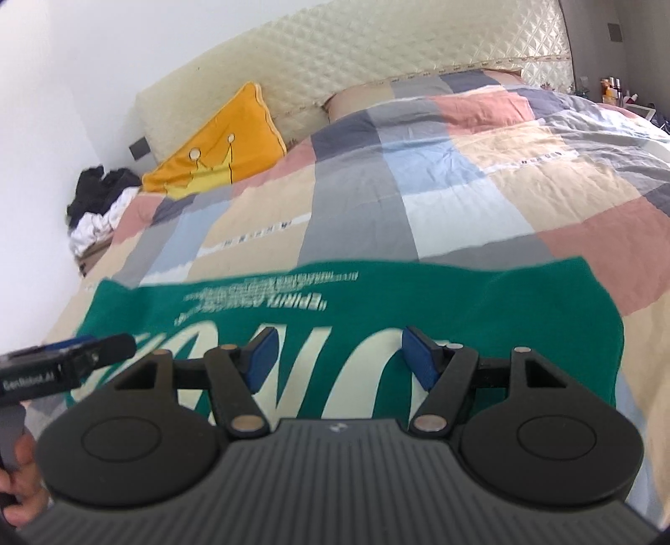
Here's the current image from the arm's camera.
Give me the range from the camera to the point at (492, 167). No need to be exact. Tell me briefly.
It's roughly 53 cm from the lens.
Quick one: the point at (373, 213) or the point at (181, 58), which is farther out from the camera? Tell me briefly.
The point at (181, 58) is more distant.
Estimate how far from the lens the point at (222, 9) is. No need to be exact. Tell me briefly.
It's 86 cm away.
Where along the depth axis is the point at (162, 225), counting from the camera? No need to be exact. Tell me briefly.
The camera is 81 cm from the point at (162, 225).
What's the z-distance of the point at (90, 244) from the camera? No need to be exact. Tell me briefly.
Its depth is about 104 cm.
